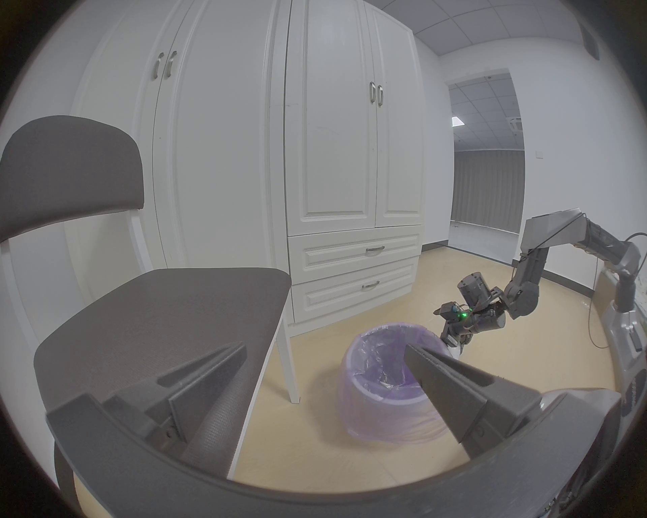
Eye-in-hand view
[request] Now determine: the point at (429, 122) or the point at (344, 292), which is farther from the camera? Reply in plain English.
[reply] It would be the point at (429, 122).
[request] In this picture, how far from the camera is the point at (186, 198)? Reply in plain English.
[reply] About 405 millimeters.
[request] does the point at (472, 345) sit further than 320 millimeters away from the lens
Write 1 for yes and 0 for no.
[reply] 1
